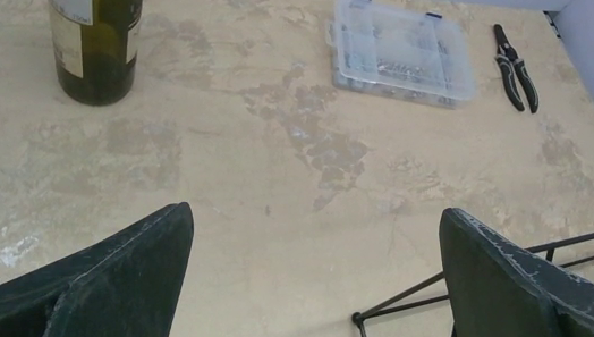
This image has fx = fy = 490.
distance from camera to the spot at (490, 204): 635 mm
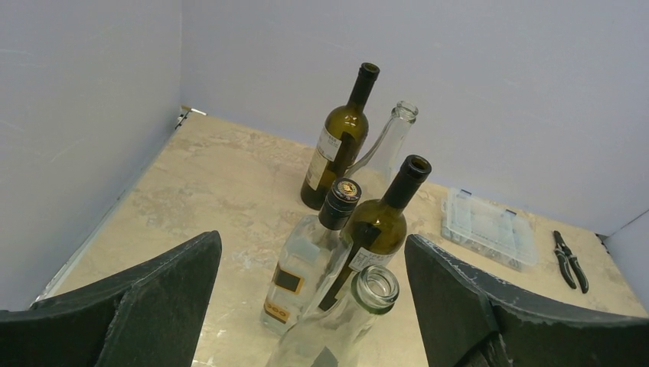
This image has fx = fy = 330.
distance from camera to the spot at (464, 51): 633 mm
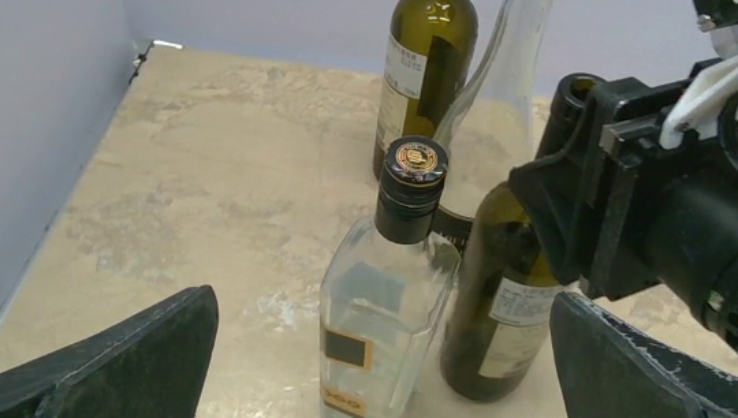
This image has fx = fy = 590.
distance from camera to the spot at (390, 89): 527 mm
